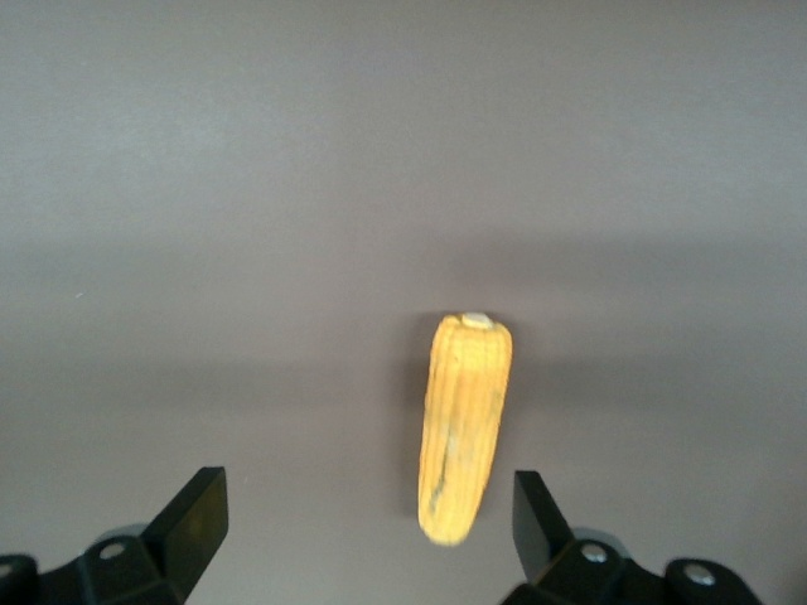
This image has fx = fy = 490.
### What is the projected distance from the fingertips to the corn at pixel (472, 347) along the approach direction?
12 cm

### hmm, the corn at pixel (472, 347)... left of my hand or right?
right

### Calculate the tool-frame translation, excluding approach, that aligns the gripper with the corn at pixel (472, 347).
right by 5 cm / up by 2 cm

